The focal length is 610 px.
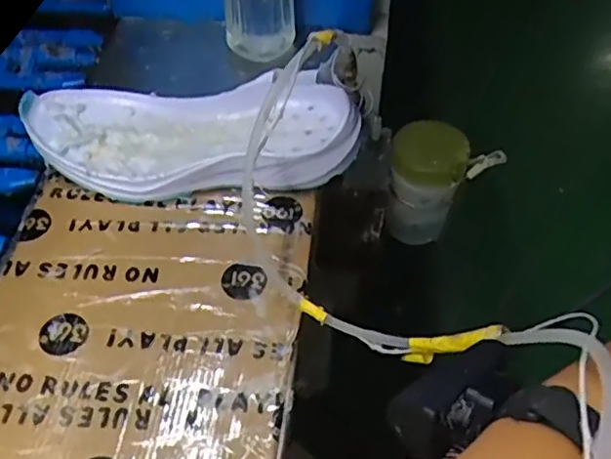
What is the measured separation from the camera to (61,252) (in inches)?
18.94

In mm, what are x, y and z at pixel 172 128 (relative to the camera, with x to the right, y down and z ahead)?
(-115, -88, 533)

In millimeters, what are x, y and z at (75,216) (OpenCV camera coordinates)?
(-188, -11, 501)

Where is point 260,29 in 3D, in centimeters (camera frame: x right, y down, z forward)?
(-4.4, -19.1, 58.9)

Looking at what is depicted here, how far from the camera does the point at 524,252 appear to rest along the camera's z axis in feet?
5.602

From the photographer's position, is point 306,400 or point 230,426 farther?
point 306,400

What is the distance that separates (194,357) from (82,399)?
0.255 feet

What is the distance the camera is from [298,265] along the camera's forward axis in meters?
0.474

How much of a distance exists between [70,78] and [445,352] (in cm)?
50.3

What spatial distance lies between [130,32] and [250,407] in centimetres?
43.4

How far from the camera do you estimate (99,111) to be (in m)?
0.539

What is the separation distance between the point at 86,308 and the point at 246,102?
21.4 centimetres

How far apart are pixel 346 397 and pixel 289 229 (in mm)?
716

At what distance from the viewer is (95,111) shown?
0.539 m

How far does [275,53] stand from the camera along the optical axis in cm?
62.4

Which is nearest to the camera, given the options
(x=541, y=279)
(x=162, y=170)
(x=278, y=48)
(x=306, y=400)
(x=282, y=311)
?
(x=282, y=311)

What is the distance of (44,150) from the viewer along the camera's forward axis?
19.69 inches

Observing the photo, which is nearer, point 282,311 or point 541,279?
point 282,311

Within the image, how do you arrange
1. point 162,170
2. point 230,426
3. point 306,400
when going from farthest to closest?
point 306,400
point 162,170
point 230,426

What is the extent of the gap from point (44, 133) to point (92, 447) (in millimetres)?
261

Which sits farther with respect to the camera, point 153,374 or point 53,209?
point 53,209

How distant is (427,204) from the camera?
24.98 inches

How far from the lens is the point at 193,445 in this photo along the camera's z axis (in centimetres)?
39.1
